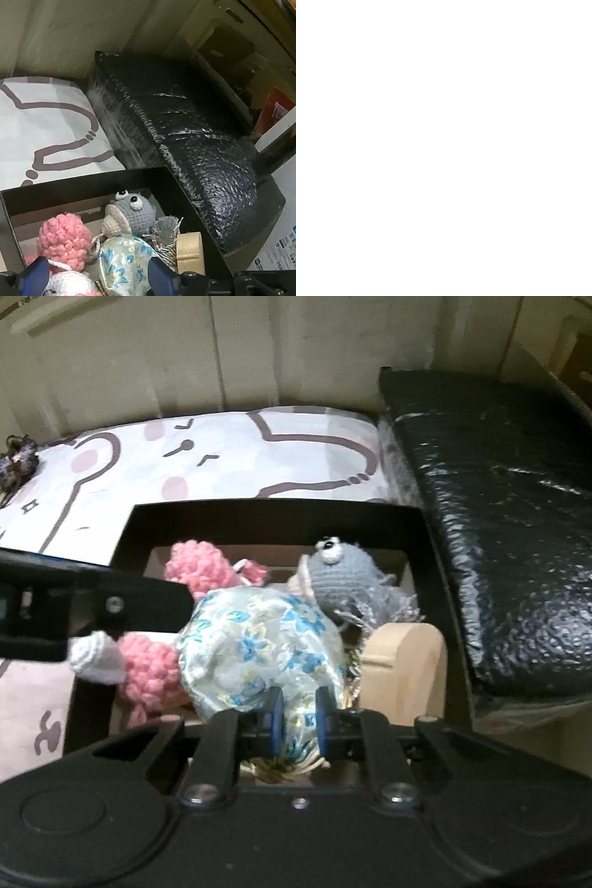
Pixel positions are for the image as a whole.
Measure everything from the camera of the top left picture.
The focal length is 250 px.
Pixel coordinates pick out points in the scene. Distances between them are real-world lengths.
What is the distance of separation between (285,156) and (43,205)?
0.474 m

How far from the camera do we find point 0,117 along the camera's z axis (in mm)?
297

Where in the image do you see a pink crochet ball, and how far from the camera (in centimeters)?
(64,239), 18.2 centimeters

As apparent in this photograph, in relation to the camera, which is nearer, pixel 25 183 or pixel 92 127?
pixel 25 183

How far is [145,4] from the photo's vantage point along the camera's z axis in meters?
0.388

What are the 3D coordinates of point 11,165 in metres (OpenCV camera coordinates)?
(-0.156, 0.015, 0.262)

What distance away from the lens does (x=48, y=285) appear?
15.8cm

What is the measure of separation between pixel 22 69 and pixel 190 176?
1.004 feet

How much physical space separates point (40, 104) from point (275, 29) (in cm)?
62.5

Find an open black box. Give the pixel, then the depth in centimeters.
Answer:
[4,224], 16.1 centimeters

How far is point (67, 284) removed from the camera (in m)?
0.158

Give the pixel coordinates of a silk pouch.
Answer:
(127, 271)

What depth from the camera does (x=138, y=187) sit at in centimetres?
30.9

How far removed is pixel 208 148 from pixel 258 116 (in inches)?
7.54

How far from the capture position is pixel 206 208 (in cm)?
29.2

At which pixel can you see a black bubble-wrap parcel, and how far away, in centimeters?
(184,132), 35.5 centimeters

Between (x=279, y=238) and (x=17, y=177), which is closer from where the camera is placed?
(x=17, y=177)

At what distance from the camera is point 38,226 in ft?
0.750

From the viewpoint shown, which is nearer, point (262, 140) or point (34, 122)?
point (34, 122)

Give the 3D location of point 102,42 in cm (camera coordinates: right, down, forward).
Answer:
(-7.1, -18.7, 41.3)

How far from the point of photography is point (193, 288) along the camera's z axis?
0.087 metres

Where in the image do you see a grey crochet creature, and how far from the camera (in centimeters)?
[135, 208], 25.1 centimeters
